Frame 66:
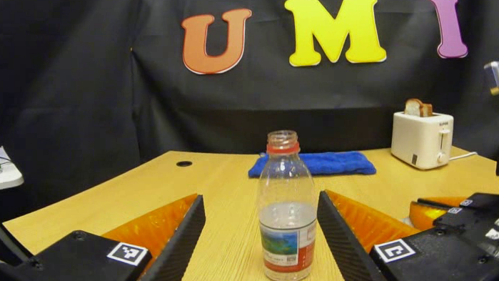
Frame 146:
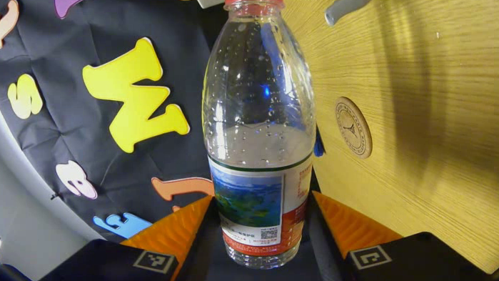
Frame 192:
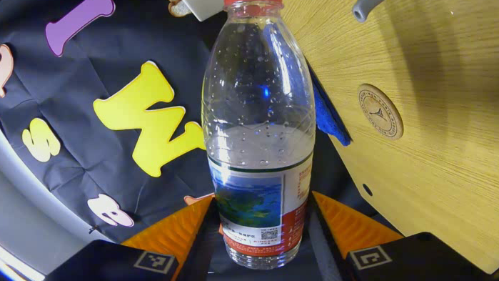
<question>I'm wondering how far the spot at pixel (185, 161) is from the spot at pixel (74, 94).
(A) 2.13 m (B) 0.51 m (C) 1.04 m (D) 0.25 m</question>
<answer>B</answer>
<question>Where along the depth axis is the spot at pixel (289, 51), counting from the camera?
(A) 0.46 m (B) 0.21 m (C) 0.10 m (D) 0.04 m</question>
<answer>C</answer>
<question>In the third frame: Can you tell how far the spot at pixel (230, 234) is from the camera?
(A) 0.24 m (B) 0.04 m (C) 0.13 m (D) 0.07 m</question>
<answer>C</answer>
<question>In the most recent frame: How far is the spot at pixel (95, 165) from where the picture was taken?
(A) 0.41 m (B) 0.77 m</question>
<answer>B</answer>
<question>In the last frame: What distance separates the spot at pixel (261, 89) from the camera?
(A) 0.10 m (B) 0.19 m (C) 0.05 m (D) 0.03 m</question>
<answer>A</answer>
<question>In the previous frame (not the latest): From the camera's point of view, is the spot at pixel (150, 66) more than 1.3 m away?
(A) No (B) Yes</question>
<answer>A</answer>
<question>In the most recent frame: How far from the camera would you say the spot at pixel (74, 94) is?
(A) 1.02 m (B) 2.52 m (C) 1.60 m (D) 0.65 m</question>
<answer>D</answer>
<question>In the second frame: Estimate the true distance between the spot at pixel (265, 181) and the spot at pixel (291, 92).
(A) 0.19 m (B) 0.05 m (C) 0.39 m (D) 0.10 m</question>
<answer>B</answer>
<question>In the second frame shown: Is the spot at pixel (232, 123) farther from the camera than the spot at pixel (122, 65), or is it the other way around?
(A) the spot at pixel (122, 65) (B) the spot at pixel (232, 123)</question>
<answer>A</answer>
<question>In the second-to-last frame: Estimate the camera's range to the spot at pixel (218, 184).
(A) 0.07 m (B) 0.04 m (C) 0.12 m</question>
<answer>C</answer>
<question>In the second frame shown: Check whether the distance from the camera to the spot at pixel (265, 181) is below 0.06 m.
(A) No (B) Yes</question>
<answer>A</answer>
